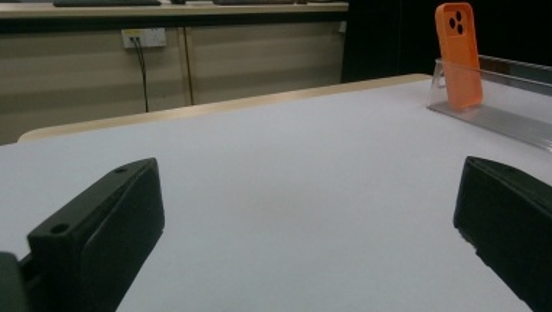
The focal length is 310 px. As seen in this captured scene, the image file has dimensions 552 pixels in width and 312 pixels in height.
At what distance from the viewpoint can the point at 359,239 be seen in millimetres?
231

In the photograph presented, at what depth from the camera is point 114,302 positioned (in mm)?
69

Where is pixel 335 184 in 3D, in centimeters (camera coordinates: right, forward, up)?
(5.6, 29.4, -2.6)

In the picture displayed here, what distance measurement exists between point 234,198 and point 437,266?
0.527 ft

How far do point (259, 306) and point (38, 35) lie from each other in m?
1.40

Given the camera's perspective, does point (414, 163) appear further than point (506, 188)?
Yes

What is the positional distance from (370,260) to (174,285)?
12.9 centimetres

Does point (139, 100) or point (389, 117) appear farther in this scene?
point (139, 100)

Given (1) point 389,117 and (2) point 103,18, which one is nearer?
(1) point 389,117

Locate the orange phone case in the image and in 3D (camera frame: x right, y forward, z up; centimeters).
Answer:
(460, 57), at (27.5, 46.2, 14.8)

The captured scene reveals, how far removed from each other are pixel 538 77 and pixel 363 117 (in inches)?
9.01

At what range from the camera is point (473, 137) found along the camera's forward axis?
0.39 meters

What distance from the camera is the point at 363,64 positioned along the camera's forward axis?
1.53m

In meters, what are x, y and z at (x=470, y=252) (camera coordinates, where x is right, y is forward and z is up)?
(0.137, 0.220, -0.068)

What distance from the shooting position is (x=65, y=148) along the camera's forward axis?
0.35m

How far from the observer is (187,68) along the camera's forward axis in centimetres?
147.6

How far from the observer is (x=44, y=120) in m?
1.26

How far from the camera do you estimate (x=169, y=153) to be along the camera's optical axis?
34.0cm
